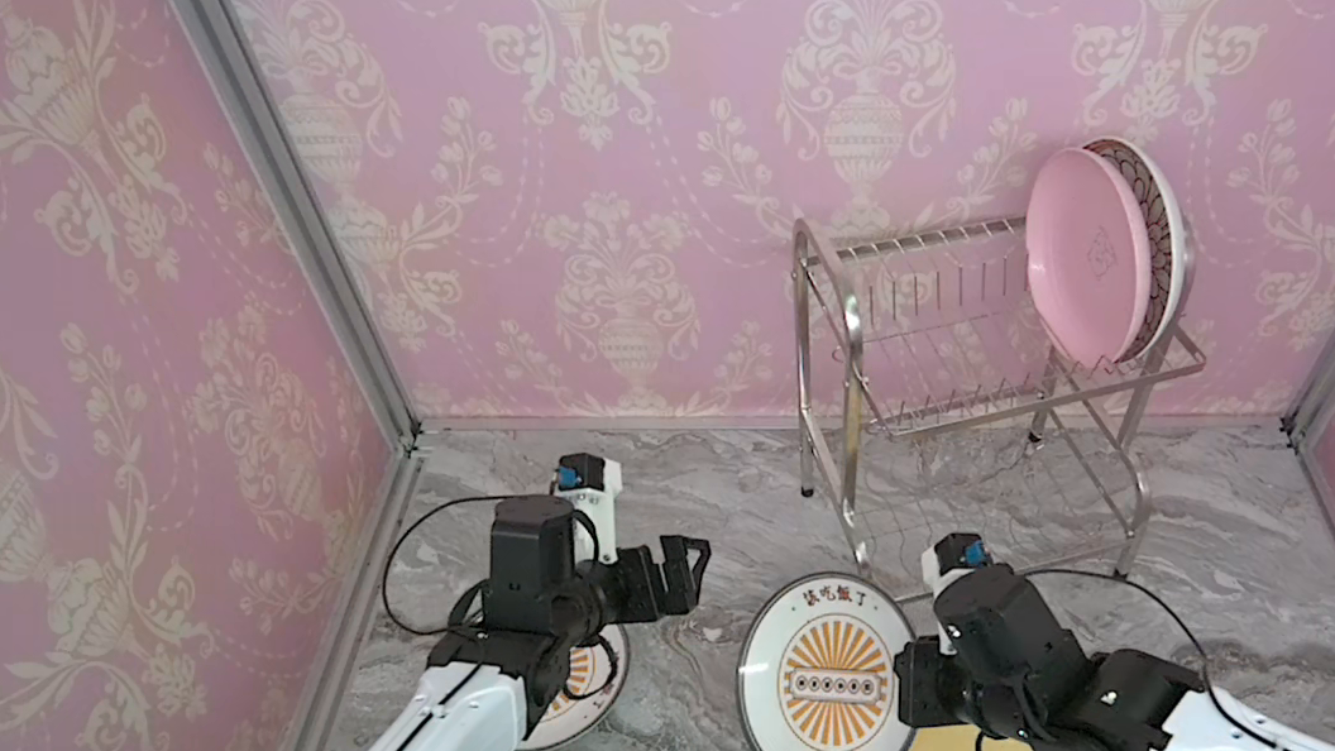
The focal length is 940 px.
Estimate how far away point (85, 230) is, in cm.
73.5
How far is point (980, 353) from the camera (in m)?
1.18
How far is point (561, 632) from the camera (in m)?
0.69
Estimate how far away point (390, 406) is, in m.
1.23
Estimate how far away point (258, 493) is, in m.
0.97
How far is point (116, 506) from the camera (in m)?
0.77
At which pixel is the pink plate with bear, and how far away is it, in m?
(1072, 234), 0.889 m
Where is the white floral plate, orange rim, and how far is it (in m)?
(1167, 223), 0.767 m
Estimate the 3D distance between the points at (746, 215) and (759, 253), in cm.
4.7
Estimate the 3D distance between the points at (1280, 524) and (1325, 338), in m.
0.24
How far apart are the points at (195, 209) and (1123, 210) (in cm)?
82.7
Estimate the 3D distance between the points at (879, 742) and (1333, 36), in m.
0.78
